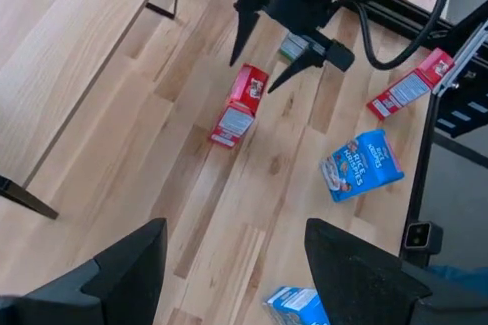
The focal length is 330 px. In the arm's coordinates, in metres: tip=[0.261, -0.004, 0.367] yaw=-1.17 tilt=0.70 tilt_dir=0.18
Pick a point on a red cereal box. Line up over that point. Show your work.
Red cereal box: pixel (238, 105)
Where the gripper would land: (172, 277)
Gap right in the image ≈ 0.070 m
Gap up in the image ≈ 0.208 m
Image right, in the arm's axes = (cos(yaw), sin(yaw)) = (cos(-1.17), sin(-1.17)) = (0.390, -0.921)
Image up, in the arm's axes = (-sin(yaw), cos(yaw)) = (0.921, 0.390)
Move = gap right * image right + gap up * image up = 0.070 * (0.390, -0.921) + 0.208 * (0.921, 0.390) = (0.219, 0.017) m
Target = tip + move = (0.261, -0.004) + (0.219, 0.017) = (0.480, 0.013) m
Distance to move = sqrt(0.219^2 + 0.017^2) = 0.220 m
Lined up before the move (within 0.02 m)? 0.220 >= 0.02, so no
